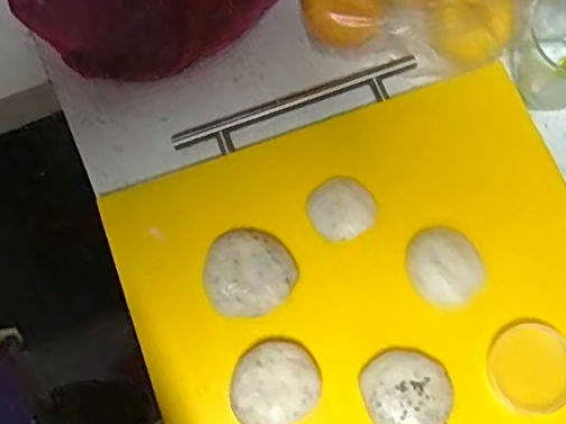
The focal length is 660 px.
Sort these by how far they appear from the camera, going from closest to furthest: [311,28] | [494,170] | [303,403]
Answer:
[303,403] → [494,170] → [311,28]

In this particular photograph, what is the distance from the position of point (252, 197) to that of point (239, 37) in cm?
15.1

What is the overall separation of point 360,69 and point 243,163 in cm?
12.7

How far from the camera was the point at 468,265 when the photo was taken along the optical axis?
17.04 inches

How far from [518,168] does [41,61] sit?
0.376 meters

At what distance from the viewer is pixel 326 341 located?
1.472ft

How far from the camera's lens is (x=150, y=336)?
45.6cm

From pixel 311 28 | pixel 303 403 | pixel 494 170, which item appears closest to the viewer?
pixel 303 403

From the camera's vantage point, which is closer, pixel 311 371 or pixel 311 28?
pixel 311 371

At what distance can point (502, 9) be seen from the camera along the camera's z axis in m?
0.484

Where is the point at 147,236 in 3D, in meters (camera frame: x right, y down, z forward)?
(-0.093, 0.017, 0.471)

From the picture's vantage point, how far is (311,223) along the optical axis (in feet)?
1.535

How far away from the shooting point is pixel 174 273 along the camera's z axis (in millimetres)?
465

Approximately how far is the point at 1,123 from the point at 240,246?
251 mm

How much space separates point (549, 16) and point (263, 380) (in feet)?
1.203

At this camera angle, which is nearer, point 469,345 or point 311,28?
point 469,345

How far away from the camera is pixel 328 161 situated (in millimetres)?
489

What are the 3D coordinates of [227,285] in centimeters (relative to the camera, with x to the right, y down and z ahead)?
(-3.7, 4.9, 45.1)

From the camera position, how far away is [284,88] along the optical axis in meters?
0.541

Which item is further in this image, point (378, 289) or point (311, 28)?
point (311, 28)

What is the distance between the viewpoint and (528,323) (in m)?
0.436

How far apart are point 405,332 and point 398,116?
162 mm

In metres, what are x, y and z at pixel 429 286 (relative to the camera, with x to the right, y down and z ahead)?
(0.099, 0.050, 0.443)
